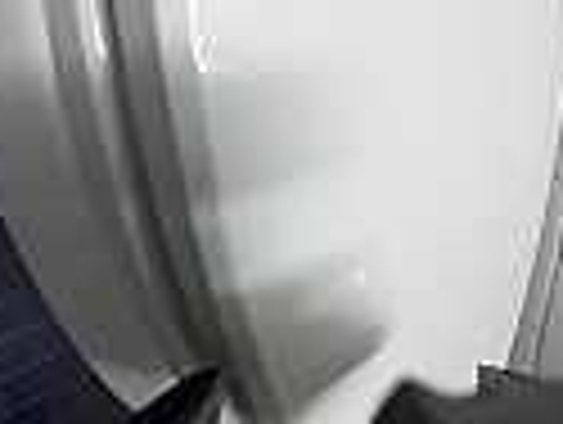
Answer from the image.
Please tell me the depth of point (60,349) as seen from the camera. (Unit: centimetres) 55.2
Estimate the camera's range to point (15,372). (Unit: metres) 0.512
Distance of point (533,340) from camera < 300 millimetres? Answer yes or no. No
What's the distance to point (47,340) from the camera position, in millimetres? 536
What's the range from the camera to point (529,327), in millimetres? 412
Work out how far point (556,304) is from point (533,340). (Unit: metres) 0.047
